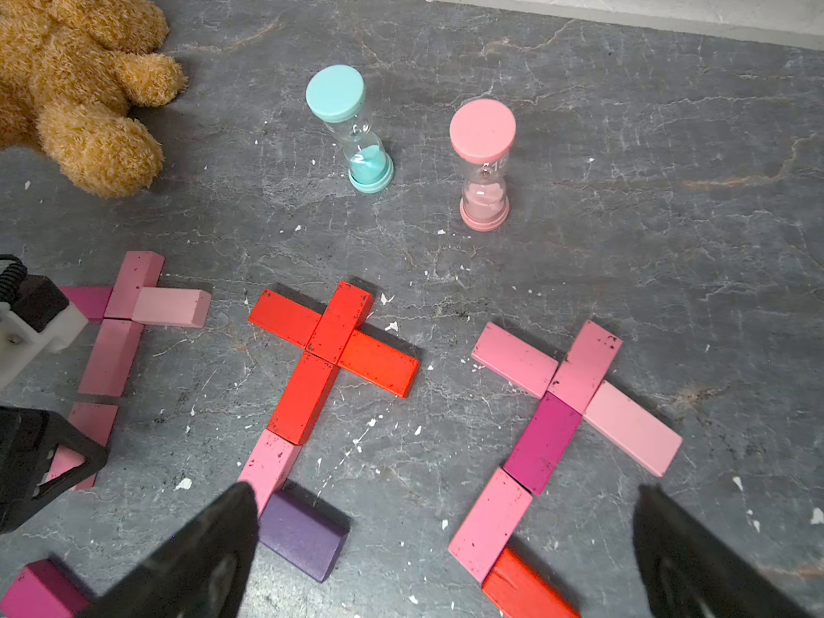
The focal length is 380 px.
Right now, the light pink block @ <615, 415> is 21 centimeters from the gripper tips.
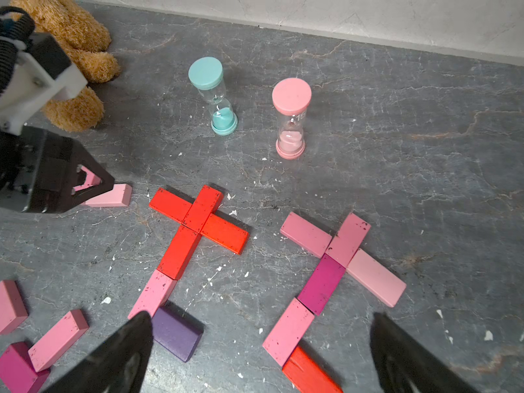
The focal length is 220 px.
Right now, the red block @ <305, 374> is 19 centimeters from the gripper tips.
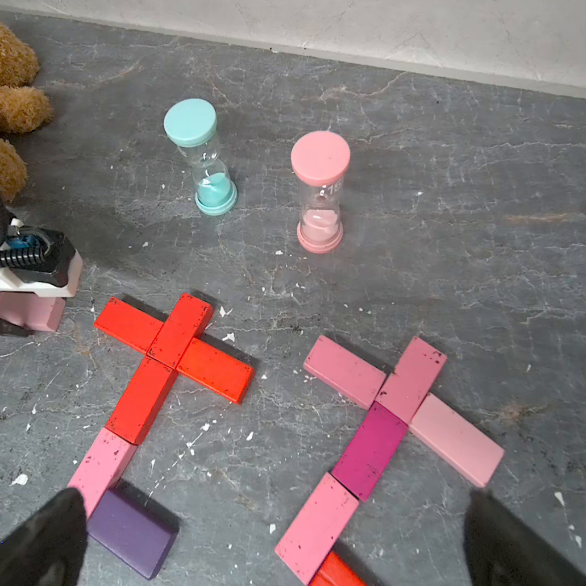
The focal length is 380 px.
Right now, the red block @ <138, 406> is 24 centimeters from the gripper tips.
